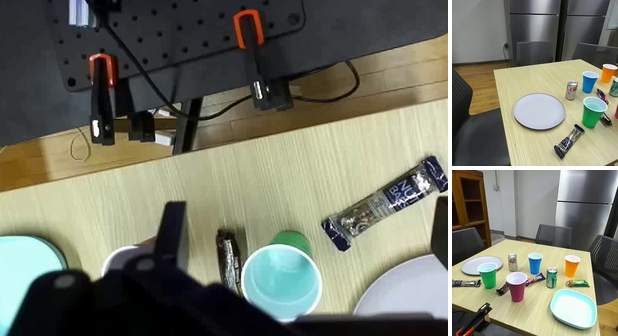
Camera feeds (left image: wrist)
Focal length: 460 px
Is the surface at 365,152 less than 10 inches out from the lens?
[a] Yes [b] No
[b] No

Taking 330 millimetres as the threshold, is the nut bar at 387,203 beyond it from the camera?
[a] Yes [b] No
[a] Yes

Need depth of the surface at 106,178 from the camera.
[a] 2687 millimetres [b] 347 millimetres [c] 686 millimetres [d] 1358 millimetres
[c] 686 millimetres

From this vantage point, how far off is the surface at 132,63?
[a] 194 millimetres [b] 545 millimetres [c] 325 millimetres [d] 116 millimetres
[b] 545 millimetres

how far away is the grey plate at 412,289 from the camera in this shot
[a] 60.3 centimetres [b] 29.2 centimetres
[a] 60.3 centimetres

